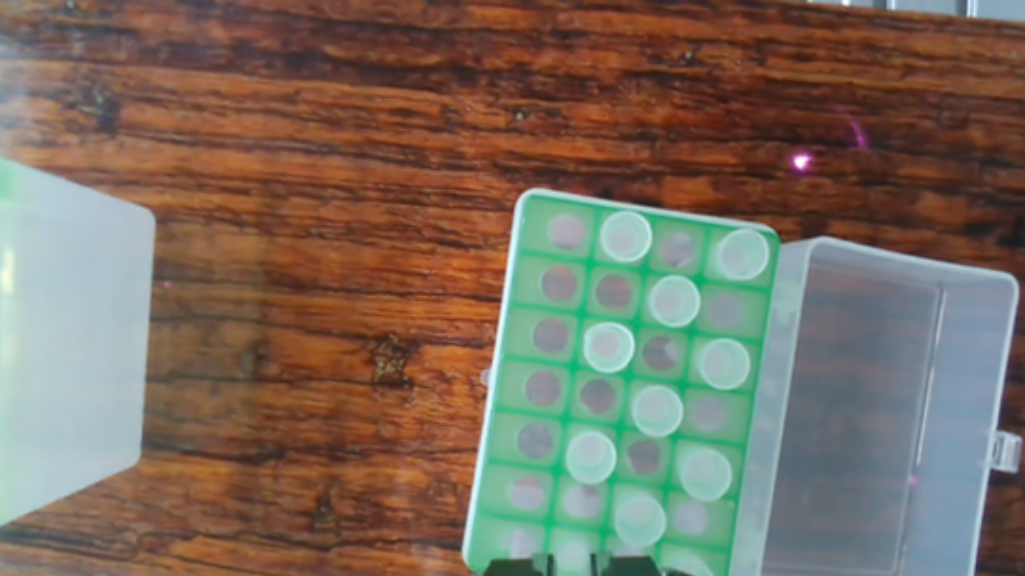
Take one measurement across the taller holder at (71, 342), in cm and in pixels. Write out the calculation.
Physical span ~ 12.0 cm
Opposite edges: (65, 180), (65, 495)
Apparent span = 495 - 180 = 315 px
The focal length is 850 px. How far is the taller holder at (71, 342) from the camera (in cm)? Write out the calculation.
Depth = focal length * physical span / apparent span = 850 * 12.0 / 315 = 32.4 cm
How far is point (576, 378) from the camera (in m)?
0.270
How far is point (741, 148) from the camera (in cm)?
40.6
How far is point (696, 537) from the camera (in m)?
0.268
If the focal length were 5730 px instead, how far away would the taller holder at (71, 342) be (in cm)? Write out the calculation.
Depth = focal length * physical span / apparent span = 5730 * 12.0 / 315 = 218.3 cm
